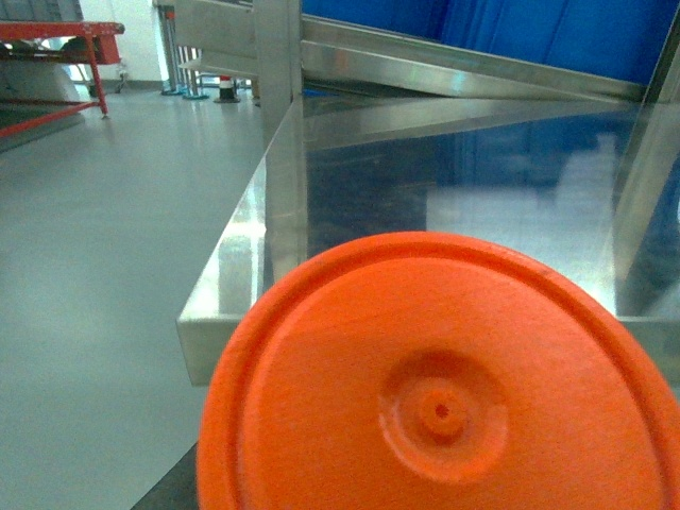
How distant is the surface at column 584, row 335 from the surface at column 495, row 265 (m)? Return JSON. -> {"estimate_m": 0.019}
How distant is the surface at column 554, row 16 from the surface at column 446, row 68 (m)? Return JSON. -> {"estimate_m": 0.221}
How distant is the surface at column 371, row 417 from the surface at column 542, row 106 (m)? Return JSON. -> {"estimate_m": 0.685}
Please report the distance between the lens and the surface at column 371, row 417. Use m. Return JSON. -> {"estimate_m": 0.068}
